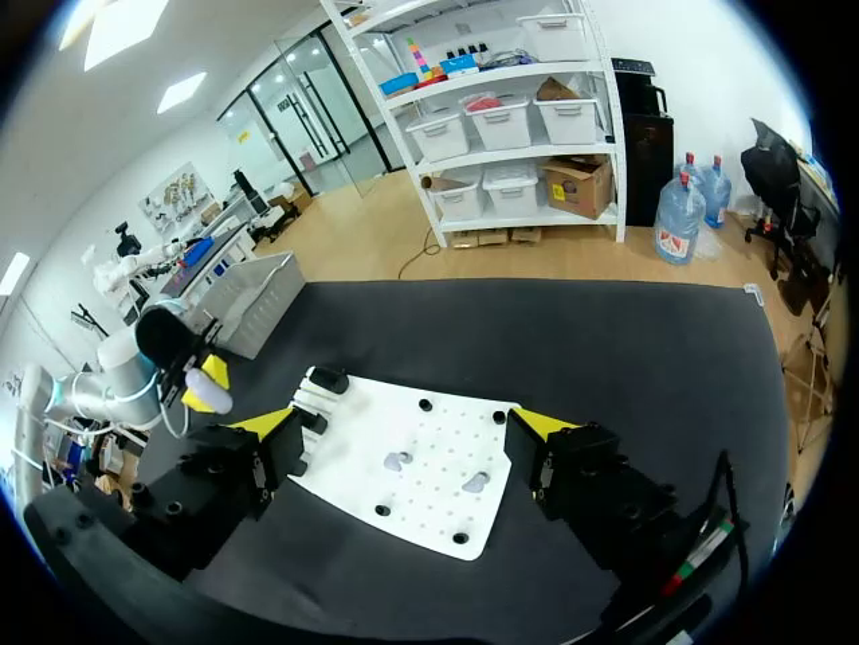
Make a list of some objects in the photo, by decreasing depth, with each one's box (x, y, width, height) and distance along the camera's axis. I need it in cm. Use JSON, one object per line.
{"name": "cardboard box", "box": [268, 184, 45, 30], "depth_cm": 370.1}
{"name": "cardboard box", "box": [451, 231, 28, 18], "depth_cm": 177.1}
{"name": "cardboard box", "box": [478, 228, 31, 18], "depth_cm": 166.2}
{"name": "cardboard box", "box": [511, 227, 31, 16], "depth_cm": 156.6}
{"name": "white storage bin", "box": [430, 168, 56, 54], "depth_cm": 155.9}
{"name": "white metal shelf", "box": [440, 202, 177, 30], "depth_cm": 140.3}
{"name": "white storage bin", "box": [483, 164, 55, 55], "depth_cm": 134.3}
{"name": "white storage bin", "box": [405, 109, 65, 52], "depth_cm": 121.9}
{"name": "cardboard box", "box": [542, 155, 71, 64], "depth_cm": 114.8}
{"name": "white metal shelf", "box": [415, 129, 201, 46], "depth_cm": 108.6}
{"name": "white storage bin", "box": [467, 97, 65, 53], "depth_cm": 107.1}
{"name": "white storage bin", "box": [534, 99, 63, 46], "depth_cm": 92.2}
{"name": "gray plastic crate", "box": [188, 253, 117, 107], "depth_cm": 68.3}

